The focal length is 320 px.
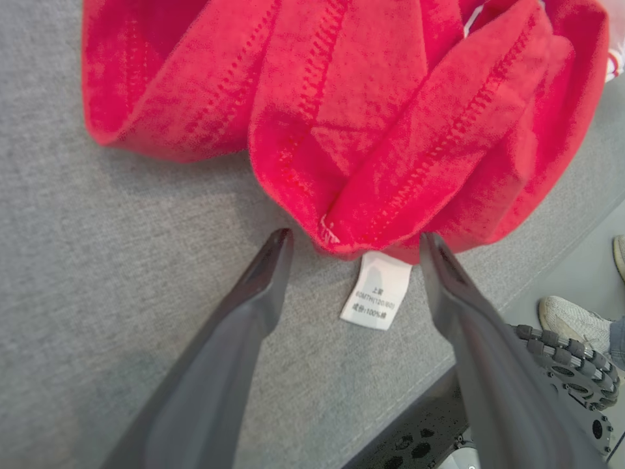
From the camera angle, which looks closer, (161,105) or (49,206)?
(161,105)

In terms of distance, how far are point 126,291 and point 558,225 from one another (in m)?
0.273

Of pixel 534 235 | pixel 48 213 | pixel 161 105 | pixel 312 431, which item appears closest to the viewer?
pixel 161 105

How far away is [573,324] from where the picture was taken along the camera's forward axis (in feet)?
1.902

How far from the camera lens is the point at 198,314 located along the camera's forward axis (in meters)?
0.113

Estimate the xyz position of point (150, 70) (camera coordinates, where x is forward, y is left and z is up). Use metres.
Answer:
(0.101, 0.050, 0.051)

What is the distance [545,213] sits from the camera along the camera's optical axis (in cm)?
21.5

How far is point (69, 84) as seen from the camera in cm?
11.1

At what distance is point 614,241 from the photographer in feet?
2.867

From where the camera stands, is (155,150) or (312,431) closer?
(155,150)

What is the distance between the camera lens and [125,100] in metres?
0.099

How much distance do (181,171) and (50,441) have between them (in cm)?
8.9

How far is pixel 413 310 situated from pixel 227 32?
137 millimetres

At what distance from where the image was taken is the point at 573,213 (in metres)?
0.228

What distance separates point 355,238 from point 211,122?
5.3 centimetres

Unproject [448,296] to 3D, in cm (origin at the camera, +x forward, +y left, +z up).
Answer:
(7.4, -3.2, -1.5)

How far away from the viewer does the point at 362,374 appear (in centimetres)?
13.9

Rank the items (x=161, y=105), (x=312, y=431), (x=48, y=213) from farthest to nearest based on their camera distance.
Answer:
(x=312, y=431) > (x=48, y=213) > (x=161, y=105)

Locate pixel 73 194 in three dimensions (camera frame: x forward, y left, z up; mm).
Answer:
(105, 75, 13)

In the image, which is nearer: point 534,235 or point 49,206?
point 49,206

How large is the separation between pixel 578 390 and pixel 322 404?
20.15 inches

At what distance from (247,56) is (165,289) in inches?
3.02

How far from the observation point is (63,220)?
10.2 centimetres
